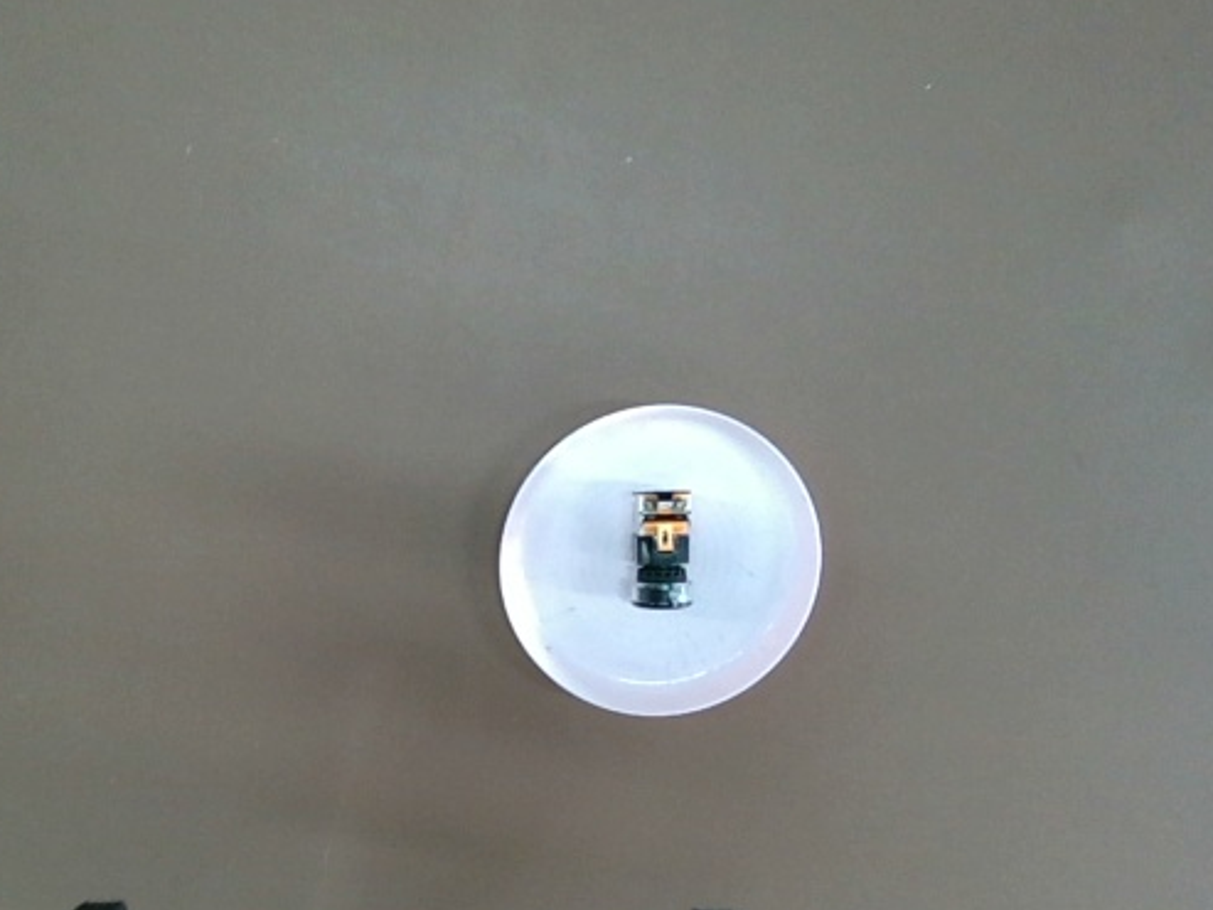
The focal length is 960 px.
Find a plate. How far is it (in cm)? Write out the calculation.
Location: (626, 657)
Opposite edges: (500, 560), (820, 560)
Size in the image = 820 - 500 = 320 px
Real size: about 18.7 cm
Depth = focal length * real size / size in the image = 960 * 18.7 / 320 = 56.1 cm
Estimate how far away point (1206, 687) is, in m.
0.575
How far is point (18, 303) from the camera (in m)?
0.548
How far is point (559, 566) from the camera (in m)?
0.570
